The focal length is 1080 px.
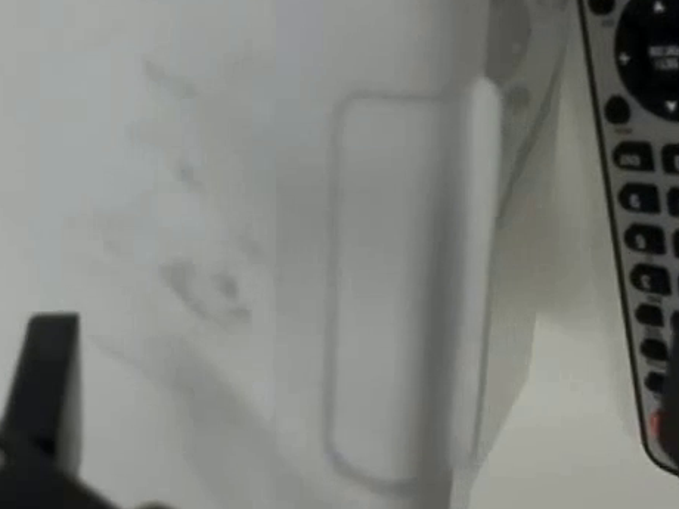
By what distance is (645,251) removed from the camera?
0.900ft

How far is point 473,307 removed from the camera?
0.166 meters

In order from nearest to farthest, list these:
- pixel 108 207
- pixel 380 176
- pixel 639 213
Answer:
1. pixel 380 176
2. pixel 108 207
3. pixel 639 213

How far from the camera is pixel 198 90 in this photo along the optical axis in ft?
0.578

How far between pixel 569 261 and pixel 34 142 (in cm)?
15.1

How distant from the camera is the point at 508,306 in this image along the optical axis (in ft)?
1.004

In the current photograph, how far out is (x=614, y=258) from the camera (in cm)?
28.1

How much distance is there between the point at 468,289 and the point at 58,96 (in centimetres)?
8.3

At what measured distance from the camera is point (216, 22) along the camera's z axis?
0.558 ft

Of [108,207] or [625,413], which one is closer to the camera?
[108,207]

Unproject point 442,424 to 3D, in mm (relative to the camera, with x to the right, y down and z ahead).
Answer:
(15, 26, 171)

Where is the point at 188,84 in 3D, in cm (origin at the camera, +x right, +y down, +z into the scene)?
(-2.5, -2.8, 17.7)

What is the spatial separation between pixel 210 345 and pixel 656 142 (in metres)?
0.125

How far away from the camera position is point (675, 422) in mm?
167

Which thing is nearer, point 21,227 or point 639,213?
point 21,227

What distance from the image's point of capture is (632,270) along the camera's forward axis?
27.9 cm

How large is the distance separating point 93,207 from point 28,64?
0.096 feet

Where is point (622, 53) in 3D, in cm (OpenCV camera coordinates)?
(6.3, -4.6, 26.0)

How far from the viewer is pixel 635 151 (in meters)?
0.266

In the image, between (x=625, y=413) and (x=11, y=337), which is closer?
(x=11, y=337)

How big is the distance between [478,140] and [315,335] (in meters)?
0.041

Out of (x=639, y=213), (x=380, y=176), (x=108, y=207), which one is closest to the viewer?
(x=380, y=176)

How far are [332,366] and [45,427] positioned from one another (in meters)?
0.059
